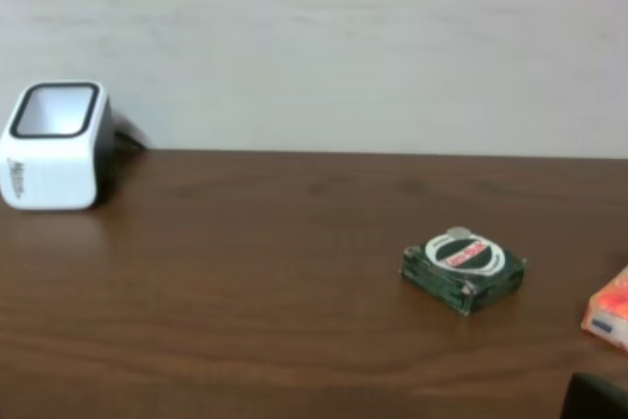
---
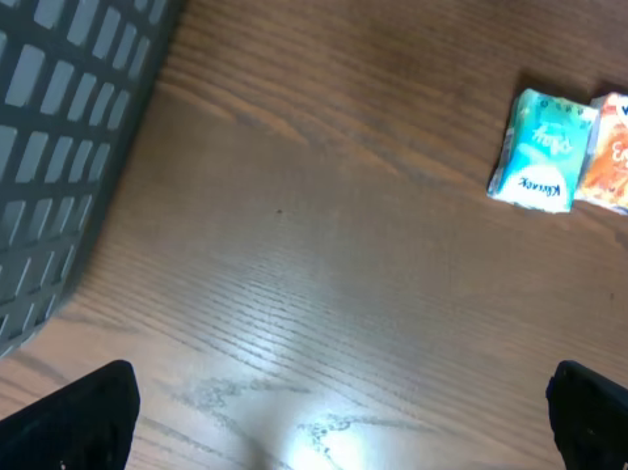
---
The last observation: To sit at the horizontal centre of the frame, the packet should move left.
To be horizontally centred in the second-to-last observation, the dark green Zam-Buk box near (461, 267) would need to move left.
